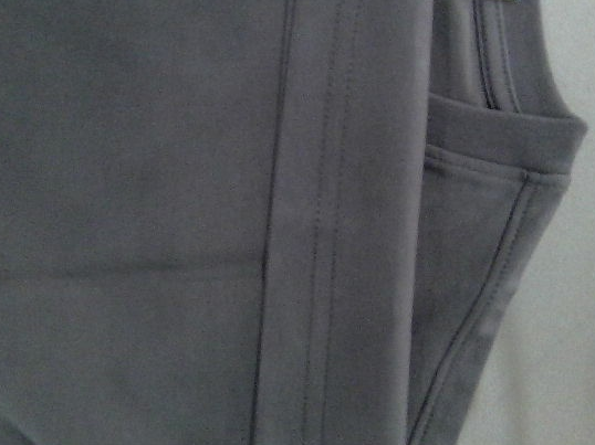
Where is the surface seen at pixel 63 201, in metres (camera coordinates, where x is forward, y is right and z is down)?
(0.162, -0.073, -0.007)

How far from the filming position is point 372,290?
162mm

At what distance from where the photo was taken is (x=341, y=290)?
162 mm

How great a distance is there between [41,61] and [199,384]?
4.47 inches

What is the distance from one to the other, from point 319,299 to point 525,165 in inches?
3.20

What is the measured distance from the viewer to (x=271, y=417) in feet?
0.530

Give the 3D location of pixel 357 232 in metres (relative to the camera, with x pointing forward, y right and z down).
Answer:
(0.163, 0.019, 0.003)

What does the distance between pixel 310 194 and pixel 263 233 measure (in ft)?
0.063

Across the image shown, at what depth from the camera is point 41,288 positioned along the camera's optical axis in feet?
0.526

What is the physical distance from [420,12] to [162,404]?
149mm

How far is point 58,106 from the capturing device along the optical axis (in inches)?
6.38

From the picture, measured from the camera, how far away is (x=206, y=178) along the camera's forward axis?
16.3 centimetres

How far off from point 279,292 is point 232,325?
18 mm

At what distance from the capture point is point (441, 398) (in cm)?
16.6

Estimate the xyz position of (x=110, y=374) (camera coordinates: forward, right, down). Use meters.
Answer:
(0.160, -0.058, 0.047)

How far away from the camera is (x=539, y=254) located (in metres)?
0.170

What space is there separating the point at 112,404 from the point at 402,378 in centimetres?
9.0

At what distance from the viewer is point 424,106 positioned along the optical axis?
0.539 ft
